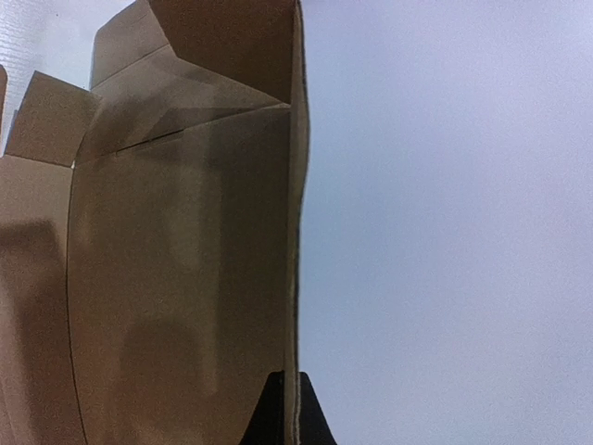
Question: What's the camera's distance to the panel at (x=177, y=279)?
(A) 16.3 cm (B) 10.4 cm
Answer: A

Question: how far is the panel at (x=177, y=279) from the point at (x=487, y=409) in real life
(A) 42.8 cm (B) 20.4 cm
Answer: A

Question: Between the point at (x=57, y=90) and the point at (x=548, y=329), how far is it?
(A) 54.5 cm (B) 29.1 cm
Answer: A

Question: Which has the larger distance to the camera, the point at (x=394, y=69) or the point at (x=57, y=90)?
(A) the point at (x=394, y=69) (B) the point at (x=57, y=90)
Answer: A

